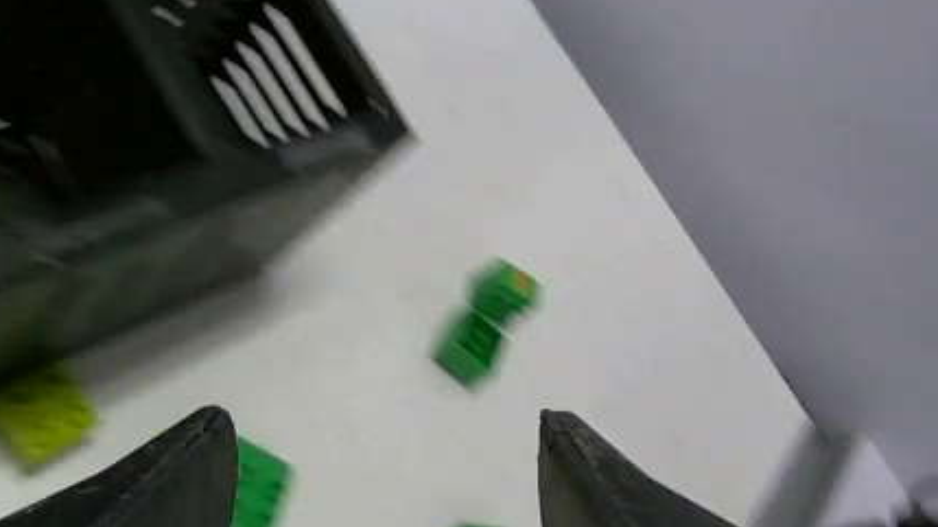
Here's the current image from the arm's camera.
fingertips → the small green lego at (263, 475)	24.3 centimeters
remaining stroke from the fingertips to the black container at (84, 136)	18.4 centimeters
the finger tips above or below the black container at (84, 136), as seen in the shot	Below
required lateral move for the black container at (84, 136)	Left
